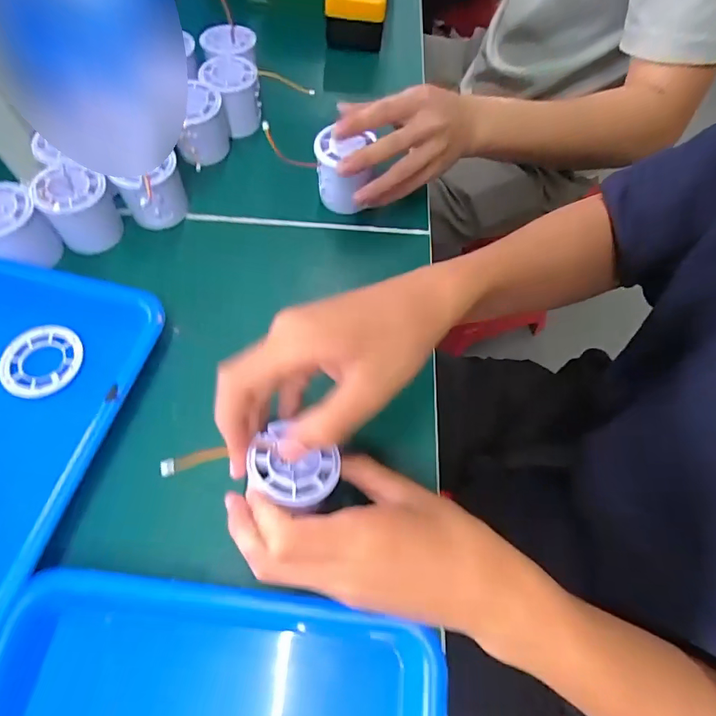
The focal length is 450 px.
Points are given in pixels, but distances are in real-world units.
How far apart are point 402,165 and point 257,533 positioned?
30.7 cm

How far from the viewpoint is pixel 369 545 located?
219 mm

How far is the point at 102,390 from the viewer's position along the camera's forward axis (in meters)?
0.33

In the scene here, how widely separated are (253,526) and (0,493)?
193mm

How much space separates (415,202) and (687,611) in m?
0.37

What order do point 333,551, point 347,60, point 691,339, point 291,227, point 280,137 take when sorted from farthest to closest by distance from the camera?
point 347,60, point 280,137, point 291,227, point 691,339, point 333,551

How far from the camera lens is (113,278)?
41.4 cm

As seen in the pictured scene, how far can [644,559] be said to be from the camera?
32.4 cm

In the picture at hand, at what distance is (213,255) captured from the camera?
42.1 cm

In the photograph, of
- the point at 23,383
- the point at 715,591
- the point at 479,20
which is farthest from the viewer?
the point at 479,20

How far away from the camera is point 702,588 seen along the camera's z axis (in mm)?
275

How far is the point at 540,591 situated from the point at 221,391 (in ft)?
0.66

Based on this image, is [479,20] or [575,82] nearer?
[575,82]

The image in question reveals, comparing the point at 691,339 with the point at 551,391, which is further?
the point at 551,391

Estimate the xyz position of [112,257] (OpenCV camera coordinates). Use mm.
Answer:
(-230, -95, 415)

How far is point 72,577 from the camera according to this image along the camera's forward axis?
0.26 m

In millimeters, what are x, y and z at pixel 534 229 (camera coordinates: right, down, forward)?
(135, -98, 343)

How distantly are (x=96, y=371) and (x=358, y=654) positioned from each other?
268 millimetres

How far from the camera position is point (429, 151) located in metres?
0.39

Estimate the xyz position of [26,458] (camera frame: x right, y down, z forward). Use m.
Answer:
(-0.234, 0.071, 0.311)

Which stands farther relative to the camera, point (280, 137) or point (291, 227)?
point (280, 137)

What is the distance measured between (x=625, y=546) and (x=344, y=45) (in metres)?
0.60

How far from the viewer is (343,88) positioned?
63.0 centimetres
